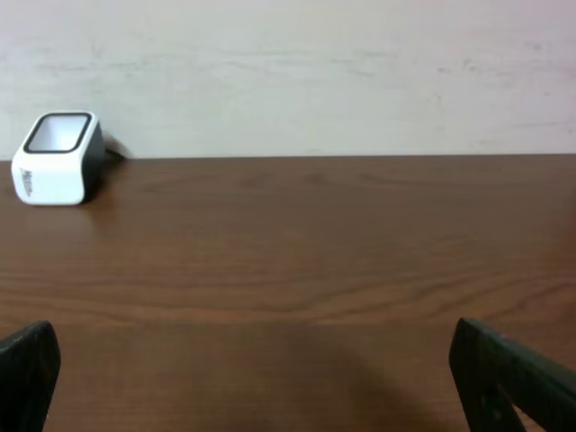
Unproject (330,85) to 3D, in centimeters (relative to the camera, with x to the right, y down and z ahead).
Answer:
(5.9, -18.5, 56.1)

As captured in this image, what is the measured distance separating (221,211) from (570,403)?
1.362ft

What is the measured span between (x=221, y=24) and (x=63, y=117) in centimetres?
24.5

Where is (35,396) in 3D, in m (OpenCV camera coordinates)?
(-0.055, 0.039, 0.079)

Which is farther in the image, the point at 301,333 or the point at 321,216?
the point at 321,216

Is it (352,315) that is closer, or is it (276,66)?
(352,315)

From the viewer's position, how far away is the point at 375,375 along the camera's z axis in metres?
0.279

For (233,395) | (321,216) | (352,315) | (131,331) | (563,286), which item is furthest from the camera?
(321,216)

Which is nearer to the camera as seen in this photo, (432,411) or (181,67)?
(432,411)

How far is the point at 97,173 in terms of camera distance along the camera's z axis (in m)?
0.504

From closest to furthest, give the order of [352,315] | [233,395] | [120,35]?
[233,395] → [352,315] → [120,35]

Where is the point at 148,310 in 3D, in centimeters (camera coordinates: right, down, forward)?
(-11.8, 8.0, 32.0)

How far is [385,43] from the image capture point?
0.539 m

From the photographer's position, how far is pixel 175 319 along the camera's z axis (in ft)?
1.024

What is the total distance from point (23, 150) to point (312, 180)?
370mm

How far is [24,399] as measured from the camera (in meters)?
0.075

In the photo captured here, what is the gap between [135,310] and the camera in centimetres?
31.9

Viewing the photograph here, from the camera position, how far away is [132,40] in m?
0.505

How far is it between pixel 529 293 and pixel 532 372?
13.11 inches

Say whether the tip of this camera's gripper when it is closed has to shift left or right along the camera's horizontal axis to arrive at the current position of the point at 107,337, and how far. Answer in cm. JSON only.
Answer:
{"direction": "left", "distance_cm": 13.2}

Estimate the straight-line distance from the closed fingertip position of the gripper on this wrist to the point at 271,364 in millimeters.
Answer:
201

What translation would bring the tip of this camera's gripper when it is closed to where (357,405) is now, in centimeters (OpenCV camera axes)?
(5.4, 8.9, 16.4)

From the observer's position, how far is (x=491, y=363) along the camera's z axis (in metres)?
0.085

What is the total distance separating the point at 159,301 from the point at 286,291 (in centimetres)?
11.2

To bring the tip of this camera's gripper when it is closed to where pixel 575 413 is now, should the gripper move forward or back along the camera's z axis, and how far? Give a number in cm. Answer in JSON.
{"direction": "back", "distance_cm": 2.9}

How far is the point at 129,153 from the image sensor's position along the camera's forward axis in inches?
22.99

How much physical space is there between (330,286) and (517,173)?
38.2 cm
